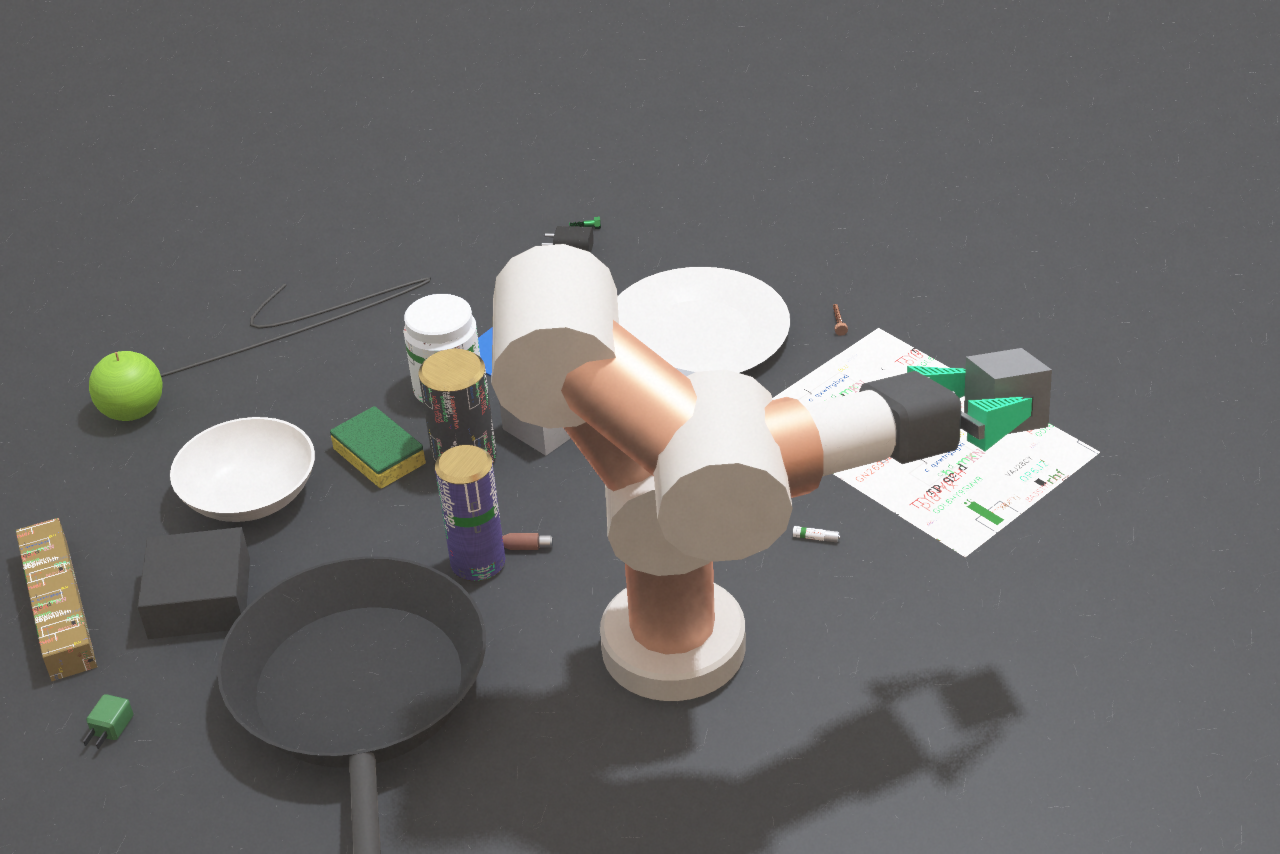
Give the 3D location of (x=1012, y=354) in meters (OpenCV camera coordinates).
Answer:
(0.307, -0.060, 1.558)

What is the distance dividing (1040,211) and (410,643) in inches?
37.53

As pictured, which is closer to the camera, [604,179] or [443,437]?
[443,437]

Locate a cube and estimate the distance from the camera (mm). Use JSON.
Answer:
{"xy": [1010, 382], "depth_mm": 1519}

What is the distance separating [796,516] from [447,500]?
35.0cm

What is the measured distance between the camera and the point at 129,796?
1635mm

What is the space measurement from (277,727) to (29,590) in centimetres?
29.7

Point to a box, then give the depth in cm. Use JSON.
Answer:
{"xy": [55, 600], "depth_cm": 177.3}

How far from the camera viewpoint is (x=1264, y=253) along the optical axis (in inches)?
84.58

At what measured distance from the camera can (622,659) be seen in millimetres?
1680

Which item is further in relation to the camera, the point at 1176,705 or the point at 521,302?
the point at 1176,705

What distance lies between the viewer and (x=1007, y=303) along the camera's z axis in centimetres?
210.2

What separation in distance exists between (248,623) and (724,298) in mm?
680

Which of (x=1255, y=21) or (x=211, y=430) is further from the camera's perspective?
(x=1255, y=21)

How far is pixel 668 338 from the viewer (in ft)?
6.817

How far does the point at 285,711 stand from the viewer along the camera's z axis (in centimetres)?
169.4

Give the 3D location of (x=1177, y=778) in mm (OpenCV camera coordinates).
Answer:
(452, 296, 1593)

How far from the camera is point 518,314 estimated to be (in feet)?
4.743

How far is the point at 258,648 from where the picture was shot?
1.737 meters
